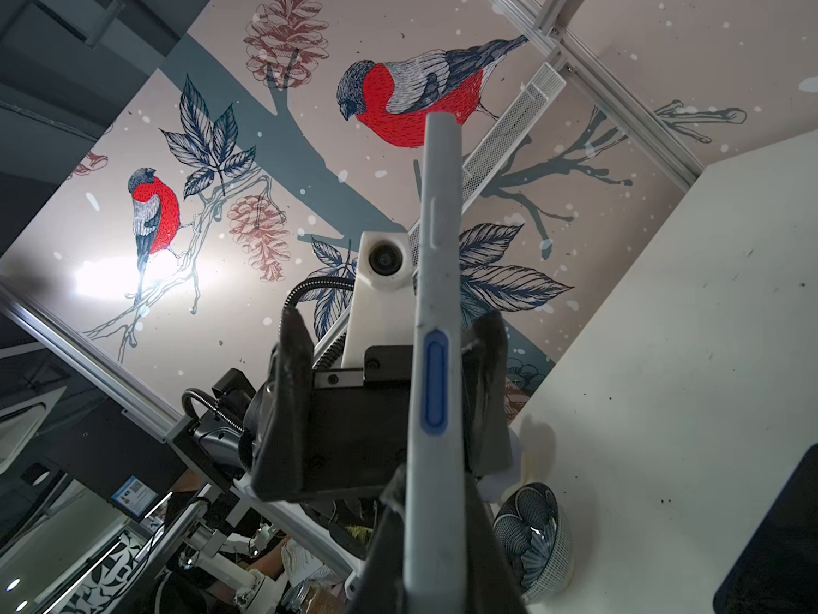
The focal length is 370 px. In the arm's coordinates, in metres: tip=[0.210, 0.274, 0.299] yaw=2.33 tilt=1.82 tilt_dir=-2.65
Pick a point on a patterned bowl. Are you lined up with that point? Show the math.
Patterned bowl: pixel (534, 531)
Spot straight below the gripper: below the picture
Error right in the picture ≈ -0.109 m
Error up in the picture ≈ 0.318 m
Picture right, in the arm's axes = (cos(yaw), sin(yaw)) = (cos(2.33), sin(2.33)) = (-0.688, 0.725)
Picture up, in the arm's axes = (-sin(yaw), cos(yaw)) = (-0.725, -0.688)
Move = error right × picture right + error up × picture up = -0.109 × (-0.688, 0.725) + 0.318 × (-0.725, -0.688) = (-0.156, -0.298) m
Goal = tip + move = (0.210, 0.274) + (-0.156, -0.298) = (0.054, -0.024) m
Length of the move = √((-0.156)² + (-0.298)²) = 0.336 m
Lined up (within 0.02 m)? 0.336 ≥ 0.02, so no
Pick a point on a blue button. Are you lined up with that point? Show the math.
Blue button: pixel (435, 383)
Spot straight below the gripper: below the picture
Error right in the picture ≈ 0.024 m
Error up in the picture ≈ -0.013 m (measured parallel to the ground, though from here the point appears above the landing spot)
Picture right, in the arm's axes = (cos(yaw), sin(yaw)) = (cos(2.33), sin(2.33)) = (-0.688, 0.725)
Picture up, in the arm's axes = (-sin(yaw), cos(yaw)) = (-0.725, -0.688)
Move = error right × picture right + error up × picture up = 0.024 × (-0.688, 0.725) + (-0.013) × (-0.725, -0.688) = (-0.007, 0.026) m
Goal = tip + move = (0.210, 0.274) + (-0.007, 0.026) = (0.203, 0.300) m
Length of the move = √((-0.007)² + 0.026²) = 0.027 m
Lined up (within 0.02 m)? 0.027 ≥ 0.02, so no
